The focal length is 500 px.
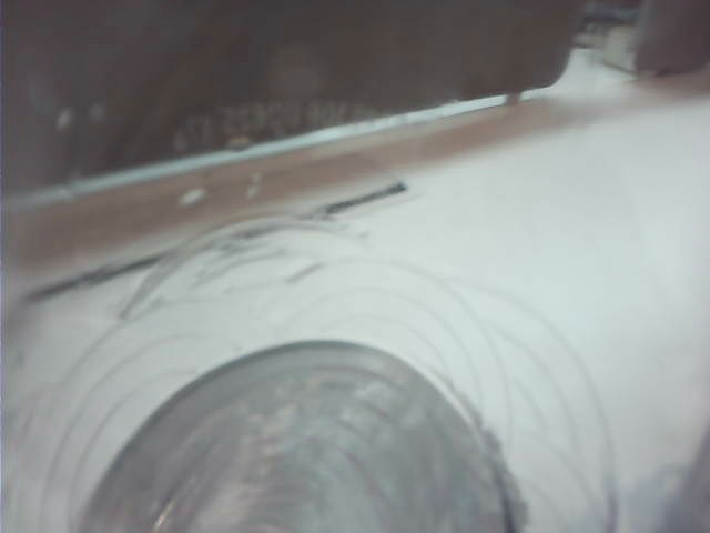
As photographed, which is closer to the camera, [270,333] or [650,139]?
[270,333]

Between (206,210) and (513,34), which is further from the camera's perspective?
(513,34)

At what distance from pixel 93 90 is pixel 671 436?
0.492 m

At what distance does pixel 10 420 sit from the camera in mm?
280

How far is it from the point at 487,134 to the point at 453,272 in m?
0.312

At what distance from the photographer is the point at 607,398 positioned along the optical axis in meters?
0.313

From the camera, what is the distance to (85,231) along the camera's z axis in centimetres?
42.5

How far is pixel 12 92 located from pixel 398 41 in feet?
1.203

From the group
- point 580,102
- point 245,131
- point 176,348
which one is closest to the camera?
point 176,348

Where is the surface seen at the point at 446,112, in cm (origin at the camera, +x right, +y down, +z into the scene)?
(10.7, -20.2, 65.6)

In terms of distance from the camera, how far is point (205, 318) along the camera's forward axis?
351 mm

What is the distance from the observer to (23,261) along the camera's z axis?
15.29 inches

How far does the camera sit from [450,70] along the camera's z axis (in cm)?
61.6

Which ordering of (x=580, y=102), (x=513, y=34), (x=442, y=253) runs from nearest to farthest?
(x=442, y=253), (x=513, y=34), (x=580, y=102)

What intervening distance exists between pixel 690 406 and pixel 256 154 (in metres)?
0.446

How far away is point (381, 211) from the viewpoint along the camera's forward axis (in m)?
0.480

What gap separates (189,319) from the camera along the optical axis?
349mm

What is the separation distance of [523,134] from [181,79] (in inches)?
16.68

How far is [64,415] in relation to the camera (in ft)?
0.935

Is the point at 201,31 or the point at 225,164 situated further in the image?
the point at 225,164

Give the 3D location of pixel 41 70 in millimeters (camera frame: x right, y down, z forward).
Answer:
(-253, -155, 395)

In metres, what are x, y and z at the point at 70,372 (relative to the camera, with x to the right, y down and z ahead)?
(-0.179, 0.064, 0.308)

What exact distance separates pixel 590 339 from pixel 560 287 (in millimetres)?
58
